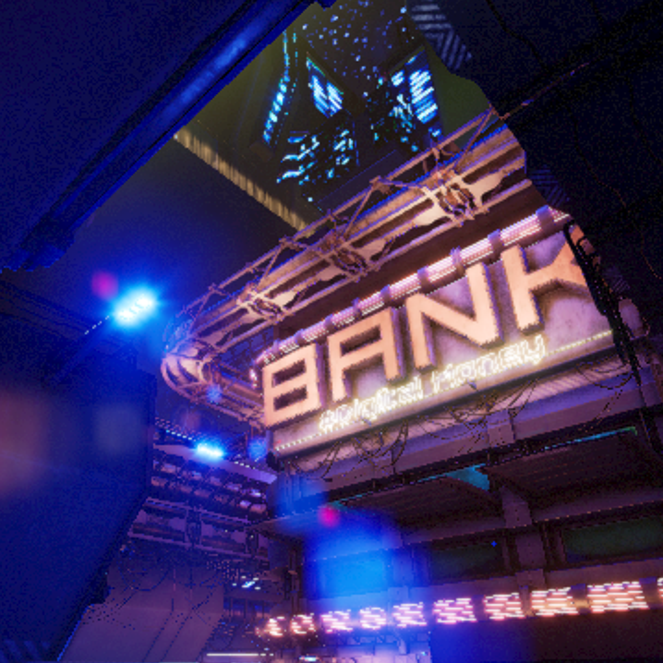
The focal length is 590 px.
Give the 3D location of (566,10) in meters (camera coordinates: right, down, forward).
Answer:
(3.21, -4.46, 9.98)

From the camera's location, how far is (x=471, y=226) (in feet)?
97.0

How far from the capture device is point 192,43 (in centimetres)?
536

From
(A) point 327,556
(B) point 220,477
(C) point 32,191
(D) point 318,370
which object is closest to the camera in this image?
(C) point 32,191

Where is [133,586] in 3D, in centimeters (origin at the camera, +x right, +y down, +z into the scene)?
(-1060, 1377, 2892)

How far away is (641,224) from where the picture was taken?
14318 millimetres

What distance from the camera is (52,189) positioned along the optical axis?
252 inches

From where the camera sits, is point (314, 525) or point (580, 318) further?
point (314, 525)

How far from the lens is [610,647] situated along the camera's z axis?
3.42m

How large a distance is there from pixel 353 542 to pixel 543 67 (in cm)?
1926

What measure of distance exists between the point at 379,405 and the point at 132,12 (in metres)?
21.5

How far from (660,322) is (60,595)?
16.9 metres

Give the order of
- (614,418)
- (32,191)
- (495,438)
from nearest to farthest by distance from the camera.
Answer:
(32,191), (614,418), (495,438)

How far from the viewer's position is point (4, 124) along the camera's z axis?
570 cm

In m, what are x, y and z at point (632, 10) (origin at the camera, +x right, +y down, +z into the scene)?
(4.16, -4.46, 10.16)

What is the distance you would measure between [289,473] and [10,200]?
913 inches

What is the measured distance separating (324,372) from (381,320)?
3.72m

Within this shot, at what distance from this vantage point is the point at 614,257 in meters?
15.1

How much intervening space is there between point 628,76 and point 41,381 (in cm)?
1132

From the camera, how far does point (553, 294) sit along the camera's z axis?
22.9 meters

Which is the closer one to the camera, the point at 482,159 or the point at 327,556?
the point at 482,159

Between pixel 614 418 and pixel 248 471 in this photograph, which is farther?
pixel 248 471

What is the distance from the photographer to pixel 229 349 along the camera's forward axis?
76.8 meters
